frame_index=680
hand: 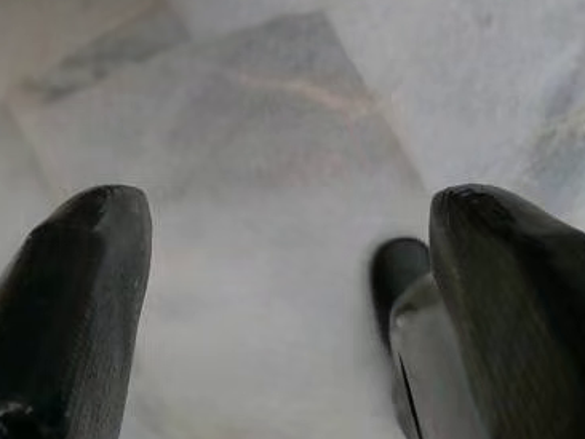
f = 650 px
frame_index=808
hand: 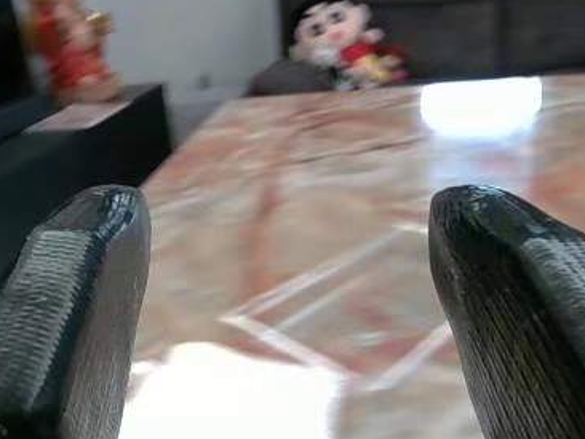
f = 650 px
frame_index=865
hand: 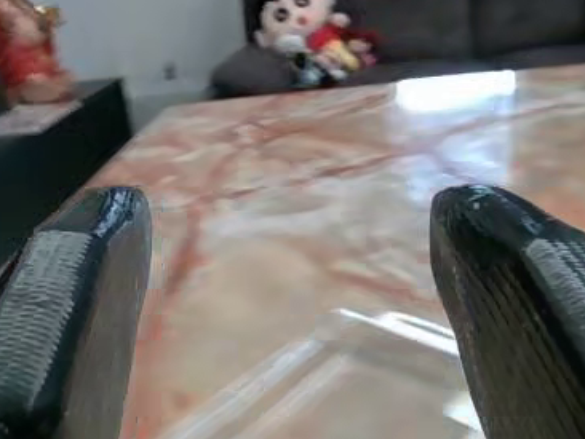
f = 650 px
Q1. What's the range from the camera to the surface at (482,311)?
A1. 3.3 in.

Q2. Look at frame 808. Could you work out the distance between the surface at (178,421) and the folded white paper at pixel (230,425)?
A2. 1.0 in.

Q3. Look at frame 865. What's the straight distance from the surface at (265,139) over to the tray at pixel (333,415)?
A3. 18.9 in.

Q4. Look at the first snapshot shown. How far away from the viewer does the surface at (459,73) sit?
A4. 25.5 in.

